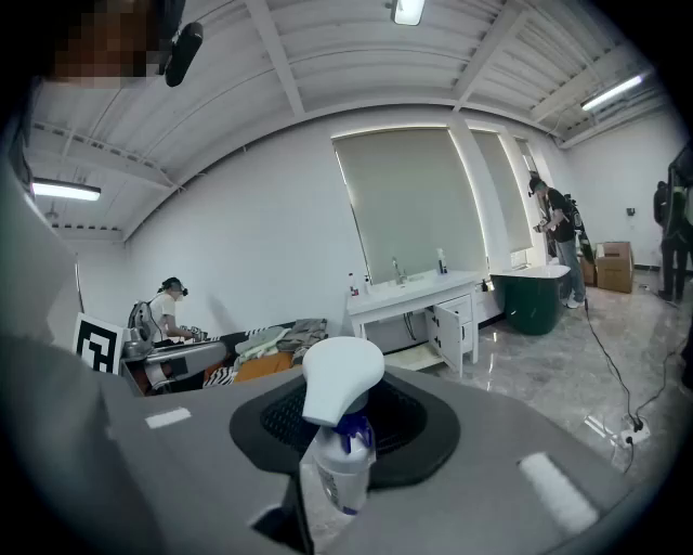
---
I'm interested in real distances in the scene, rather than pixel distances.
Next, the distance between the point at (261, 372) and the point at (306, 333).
0.46 m
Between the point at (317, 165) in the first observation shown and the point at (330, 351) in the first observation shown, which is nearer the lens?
the point at (330, 351) in the first observation shown
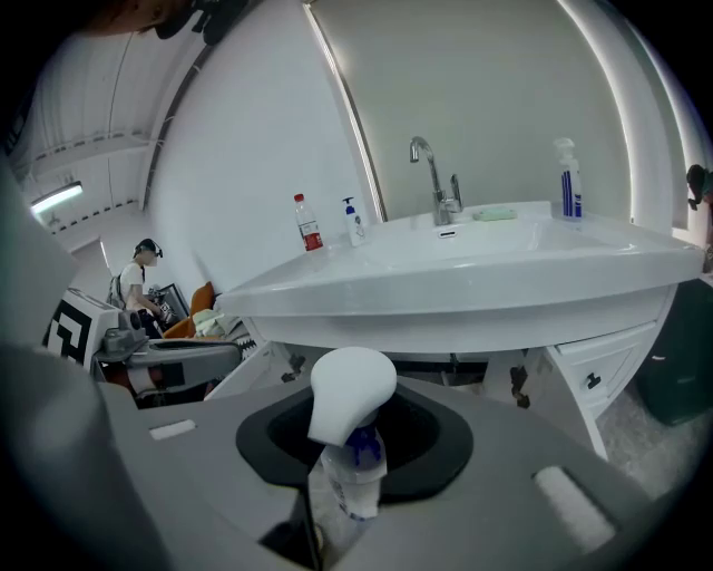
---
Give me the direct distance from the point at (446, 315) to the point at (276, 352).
0.38 m
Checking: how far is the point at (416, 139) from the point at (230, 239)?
1.19 m
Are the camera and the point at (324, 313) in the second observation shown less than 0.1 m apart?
no
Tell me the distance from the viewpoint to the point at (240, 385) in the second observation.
0.28 m
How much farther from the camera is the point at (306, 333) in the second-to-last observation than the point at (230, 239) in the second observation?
0.32 m
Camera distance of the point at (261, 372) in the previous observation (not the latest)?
0.99 m
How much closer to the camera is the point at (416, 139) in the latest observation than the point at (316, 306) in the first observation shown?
1.23 m
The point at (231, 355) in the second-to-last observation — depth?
1.44 m
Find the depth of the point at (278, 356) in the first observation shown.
1.15 m
